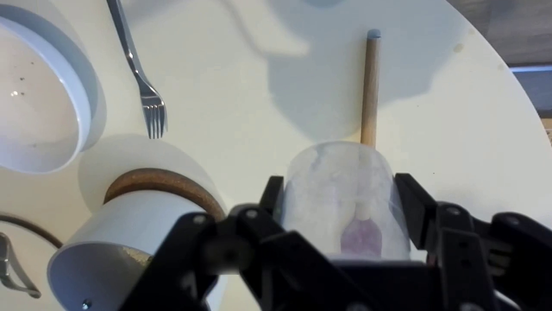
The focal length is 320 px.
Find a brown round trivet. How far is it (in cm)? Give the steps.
Pixel: (158, 179)
Opposite edges: (112, 183), (214, 198)
Span in the image = sqrt((214 - 112)^2 + (198 - 183)^2) = 103 px
True span: about 14.2 cm
Distance from the camera = focal length * true span / span in the image = 320 * 14.2 / 103 = 44.1 cm
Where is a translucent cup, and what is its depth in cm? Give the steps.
Pixel: (342, 200)
Opposite edges: (283, 201), (399, 201)
Span in the image = 399 - 283 = 116 px
True span: about 5.3 cm
Distance from the camera = focal length * true span / span in the image = 320 * 5.3 / 116 = 14.6 cm
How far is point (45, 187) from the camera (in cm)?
46.8
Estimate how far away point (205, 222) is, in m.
0.113
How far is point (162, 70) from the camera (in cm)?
35.4
